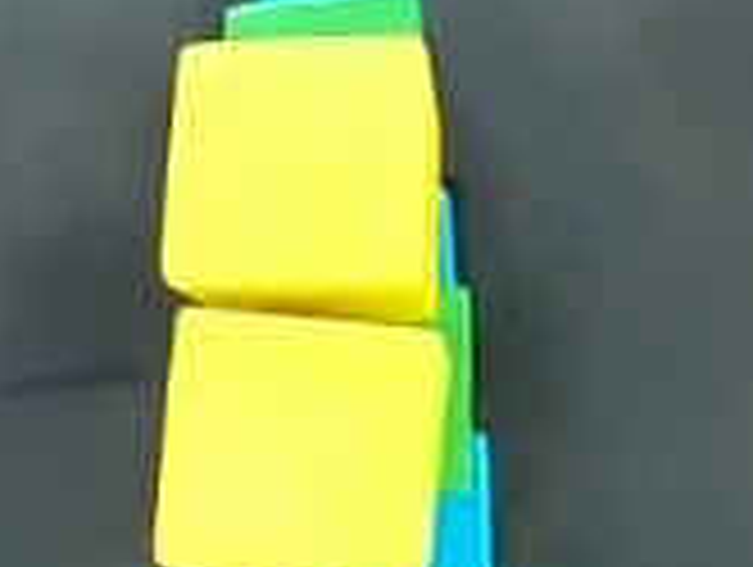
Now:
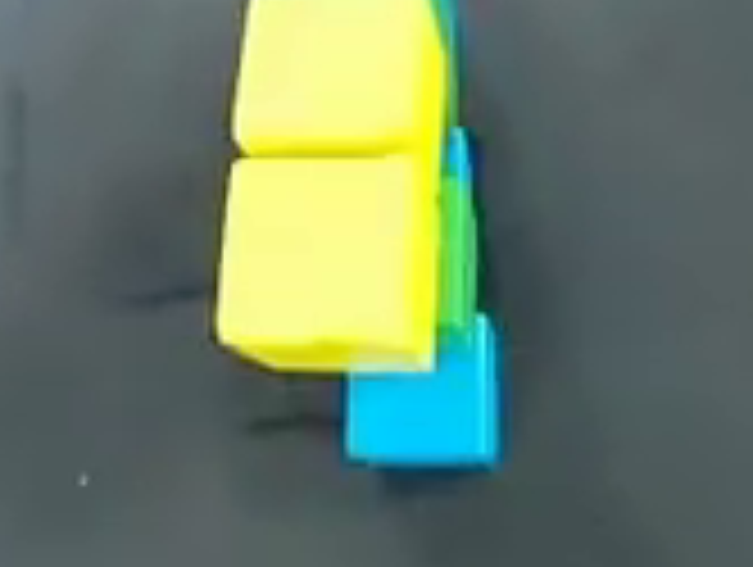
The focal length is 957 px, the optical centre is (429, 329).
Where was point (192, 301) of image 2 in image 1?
[115, 388]
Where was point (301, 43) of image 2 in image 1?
[255, 129]
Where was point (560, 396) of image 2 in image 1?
[561, 492]
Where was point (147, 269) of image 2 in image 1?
[57, 335]
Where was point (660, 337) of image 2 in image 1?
[676, 419]
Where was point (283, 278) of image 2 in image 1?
[246, 471]
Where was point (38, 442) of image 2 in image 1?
out of view
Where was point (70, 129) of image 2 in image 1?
out of view
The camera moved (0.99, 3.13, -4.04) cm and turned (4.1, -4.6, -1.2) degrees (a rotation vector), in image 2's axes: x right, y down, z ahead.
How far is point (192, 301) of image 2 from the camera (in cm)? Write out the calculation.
Match in image 1: (115, 388)
Lens distortion: too large to triangulate
Estimated depth ≈ 24.3 cm
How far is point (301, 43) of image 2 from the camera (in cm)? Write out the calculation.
Match in image 1: (255, 129)
Lens distortion: too large to triangulate
Estimated depth ≈ 15.4 cm
